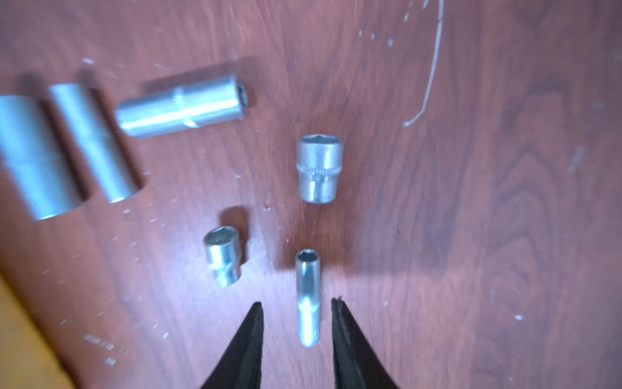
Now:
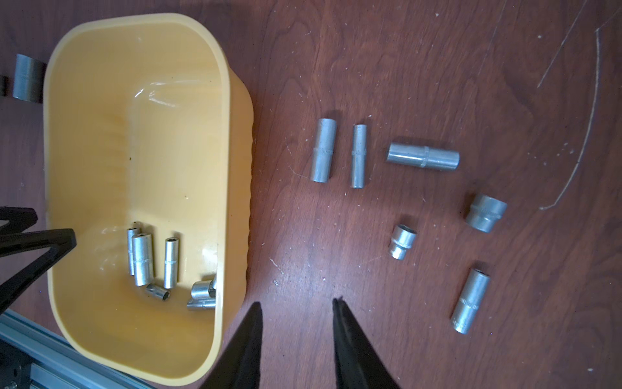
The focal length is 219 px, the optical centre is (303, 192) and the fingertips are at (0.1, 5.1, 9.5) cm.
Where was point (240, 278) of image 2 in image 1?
out of view
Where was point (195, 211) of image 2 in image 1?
out of view
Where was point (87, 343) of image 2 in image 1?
out of view
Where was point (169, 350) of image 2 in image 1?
out of view
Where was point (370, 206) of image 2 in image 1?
[169, 216]
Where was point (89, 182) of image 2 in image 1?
out of view
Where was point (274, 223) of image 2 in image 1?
[59, 290]
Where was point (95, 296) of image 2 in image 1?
out of view
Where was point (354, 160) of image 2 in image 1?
[89, 156]
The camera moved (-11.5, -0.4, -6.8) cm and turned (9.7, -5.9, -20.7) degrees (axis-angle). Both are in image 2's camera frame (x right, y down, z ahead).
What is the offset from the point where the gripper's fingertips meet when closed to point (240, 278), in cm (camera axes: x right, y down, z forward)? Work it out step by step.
Match in image 1: out of view, so can't triangulate
Estimated depth ~ 18.5 cm
Right of the camera ~ -5.3 cm
Down from the camera ~ 6.9 cm
Offset = (right, down, depth) - fingertips = (-5.3, 6.9, 18.5) - (0.1, 5.1, 9.5) = (-5.4, 1.8, 9.0) cm
If I closed now, would that point be between the fingertips? no
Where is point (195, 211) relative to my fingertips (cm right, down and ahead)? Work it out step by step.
Match in image 1: out of view, so can't triangulate
Estimated depth ~ 21.5 cm
Right of the camera = (x - centre x) * depth / focal length = (195 - 303) * 21.5 / 219 = -10.6 cm
Down from the camera = (y - centre y) * depth / focal length = (211 - 192) * 21.5 / 219 = 1.9 cm
Offset = (right, down, depth) - fingertips = (-10.6, 1.9, 21.5) - (0.1, 5.1, 9.5) = (-10.7, -3.2, 12.0) cm
If I closed now, would that point be between the fingertips? no
